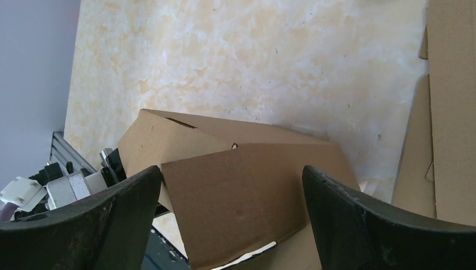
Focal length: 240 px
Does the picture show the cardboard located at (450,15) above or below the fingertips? Above
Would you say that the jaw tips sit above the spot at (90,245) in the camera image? Yes
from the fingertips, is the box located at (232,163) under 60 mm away Yes
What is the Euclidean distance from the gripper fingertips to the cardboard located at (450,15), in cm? 22.8
